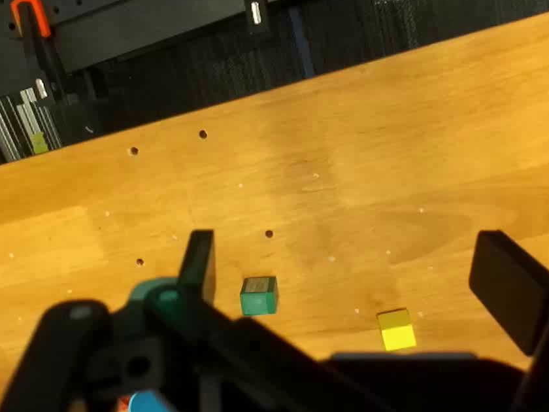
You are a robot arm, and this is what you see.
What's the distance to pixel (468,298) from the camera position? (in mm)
approx. 534 millimetres
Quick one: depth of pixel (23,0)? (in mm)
approx. 465 millimetres
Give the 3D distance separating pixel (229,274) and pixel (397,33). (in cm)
approx. 88 centimetres
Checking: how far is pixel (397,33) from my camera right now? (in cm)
approx. 118 centimetres
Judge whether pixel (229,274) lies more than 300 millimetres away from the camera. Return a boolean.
true
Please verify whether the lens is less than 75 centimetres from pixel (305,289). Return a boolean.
true
